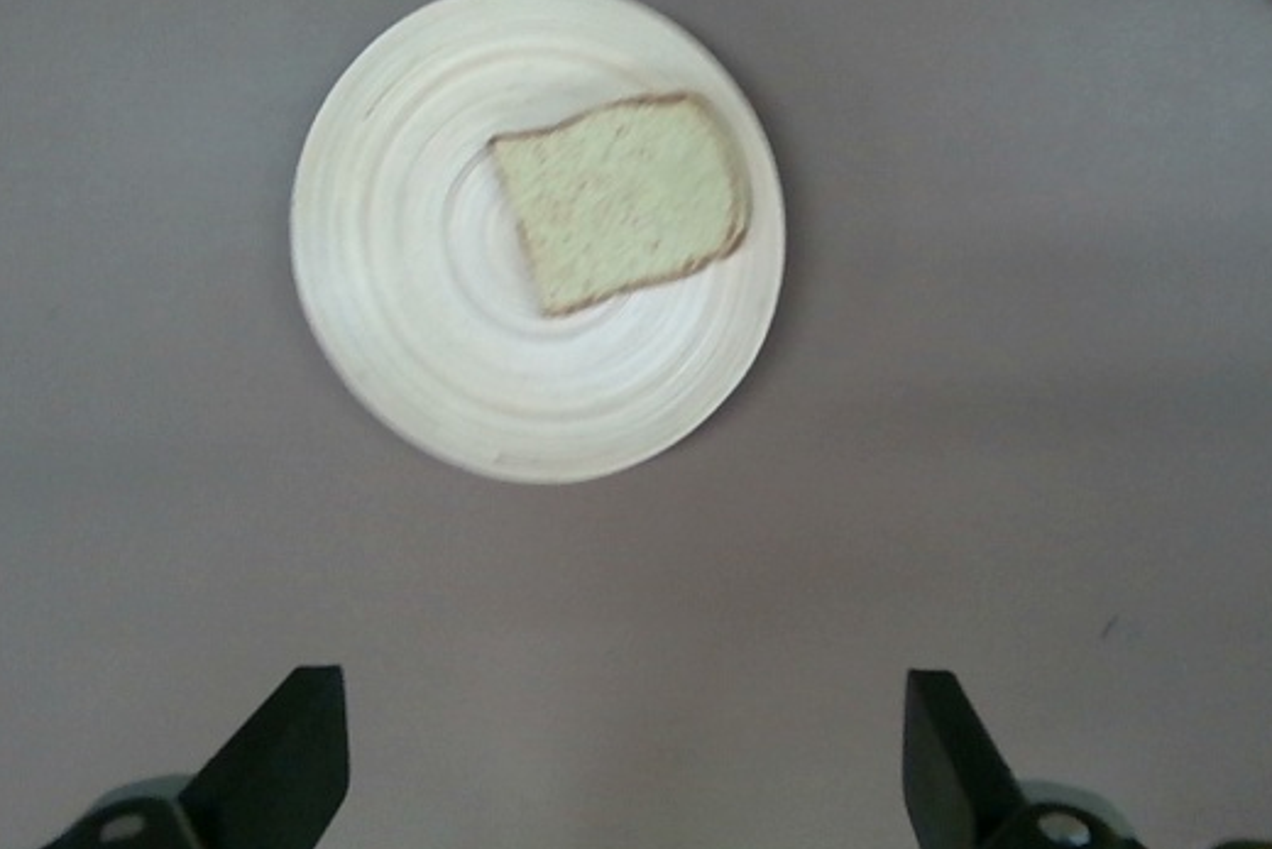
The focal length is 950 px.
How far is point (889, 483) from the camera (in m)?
0.645
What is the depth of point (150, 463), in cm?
65.4
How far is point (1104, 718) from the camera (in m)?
0.674
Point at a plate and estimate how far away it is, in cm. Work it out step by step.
Position in the image: (429, 326)
Edges: (292, 231), (783, 231)
Size in the image = 783 − 292 = 491 px
Physical size ≈ 31.1 cm
Depth = focal length × physical size ÷ size in the image = 950 × 31.1 ÷ 491 = 60.2 cm
